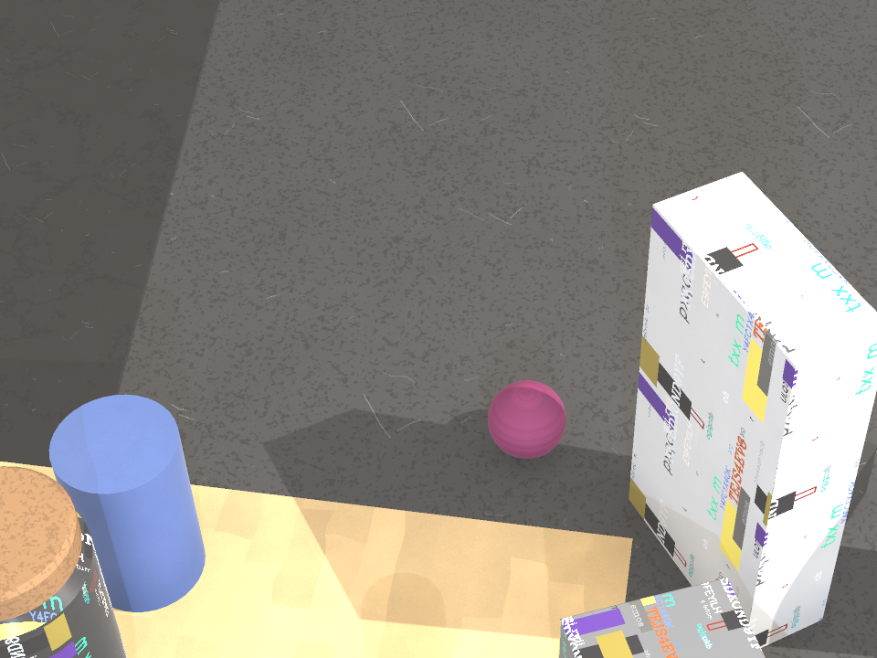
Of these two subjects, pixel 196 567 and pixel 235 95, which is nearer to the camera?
pixel 196 567

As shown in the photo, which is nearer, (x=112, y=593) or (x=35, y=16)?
(x=112, y=593)

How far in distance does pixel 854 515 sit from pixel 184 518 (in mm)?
301

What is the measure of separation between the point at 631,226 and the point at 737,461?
272 mm

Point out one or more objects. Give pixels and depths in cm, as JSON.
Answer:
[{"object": "box", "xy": [749, 402], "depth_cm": 62.1}, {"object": "ball", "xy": [526, 419], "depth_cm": 76.3}]

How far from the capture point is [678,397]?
2.227ft

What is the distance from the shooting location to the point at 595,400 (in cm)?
81.3

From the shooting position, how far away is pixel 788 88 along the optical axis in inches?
38.39

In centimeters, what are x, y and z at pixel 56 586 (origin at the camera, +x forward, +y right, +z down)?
(59.0, -13.5, 9.1)

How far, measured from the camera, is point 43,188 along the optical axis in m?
2.163

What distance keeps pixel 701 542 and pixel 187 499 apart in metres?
0.219

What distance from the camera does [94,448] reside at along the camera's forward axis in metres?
0.691

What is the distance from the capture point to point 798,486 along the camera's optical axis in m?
0.635

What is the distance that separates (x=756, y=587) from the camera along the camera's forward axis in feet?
2.210

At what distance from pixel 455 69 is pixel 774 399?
448mm

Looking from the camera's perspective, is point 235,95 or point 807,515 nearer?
point 807,515

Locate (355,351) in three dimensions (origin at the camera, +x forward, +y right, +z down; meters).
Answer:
(0.840, -0.042, 0.011)

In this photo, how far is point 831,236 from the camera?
2.912ft
